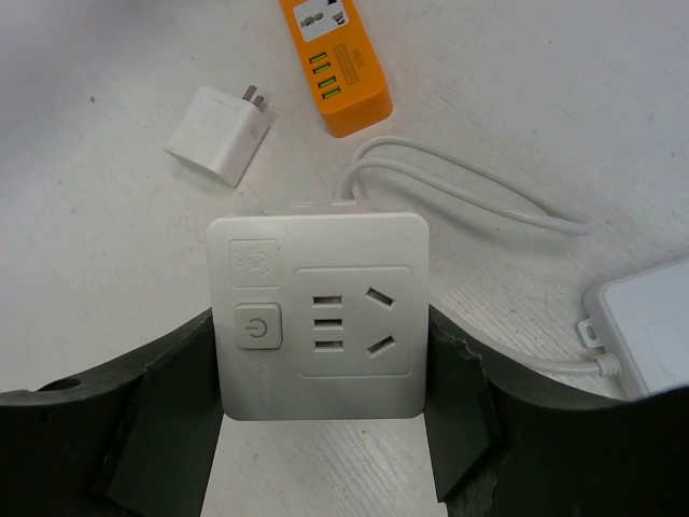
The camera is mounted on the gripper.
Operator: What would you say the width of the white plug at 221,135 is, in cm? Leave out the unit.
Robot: 5.6
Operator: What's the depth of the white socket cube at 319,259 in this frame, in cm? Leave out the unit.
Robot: 11.0
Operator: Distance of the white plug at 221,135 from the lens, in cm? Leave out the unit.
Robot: 29.2
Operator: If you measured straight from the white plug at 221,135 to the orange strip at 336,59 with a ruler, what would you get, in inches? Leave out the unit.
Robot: 3.7
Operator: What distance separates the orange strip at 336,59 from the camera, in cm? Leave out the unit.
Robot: 28.2
